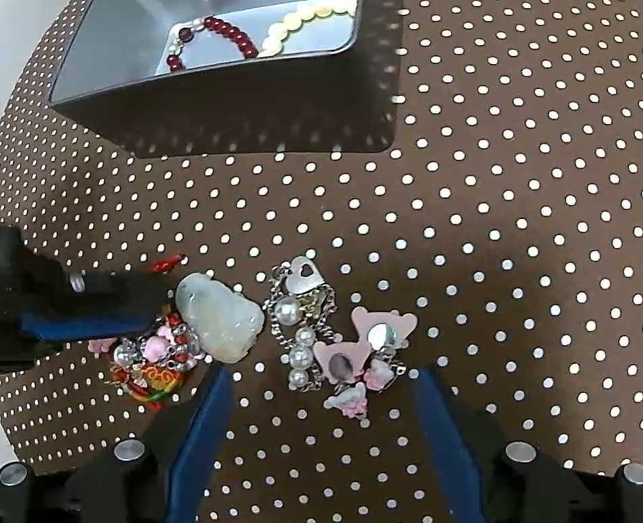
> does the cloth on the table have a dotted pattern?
yes, it's covered in dots.
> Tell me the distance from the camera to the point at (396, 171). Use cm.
roughly 15.9 centimeters
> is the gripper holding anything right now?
no, its fingers are open and don't seem to be gripping anything.
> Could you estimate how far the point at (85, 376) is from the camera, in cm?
roughly 19.1 centimeters
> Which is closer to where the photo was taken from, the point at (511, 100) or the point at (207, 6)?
the point at (511, 100)
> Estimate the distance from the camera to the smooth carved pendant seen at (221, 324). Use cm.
roughly 16.5 centimeters
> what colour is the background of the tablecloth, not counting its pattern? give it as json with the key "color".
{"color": "brown"}
